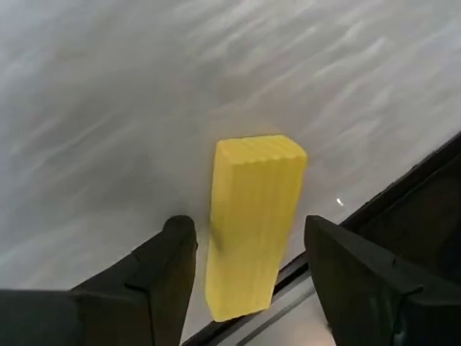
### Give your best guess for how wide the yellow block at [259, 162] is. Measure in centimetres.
Roughly 2.5 cm.

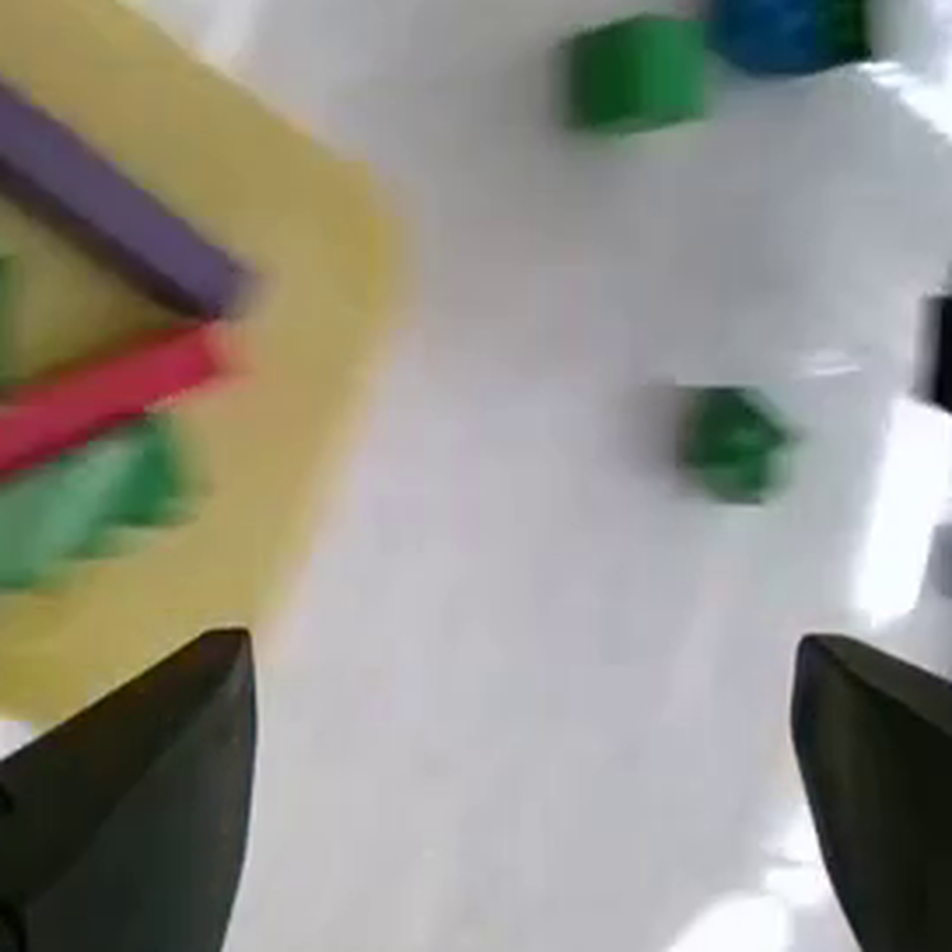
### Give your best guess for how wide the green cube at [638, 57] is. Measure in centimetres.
Roughly 4.4 cm.

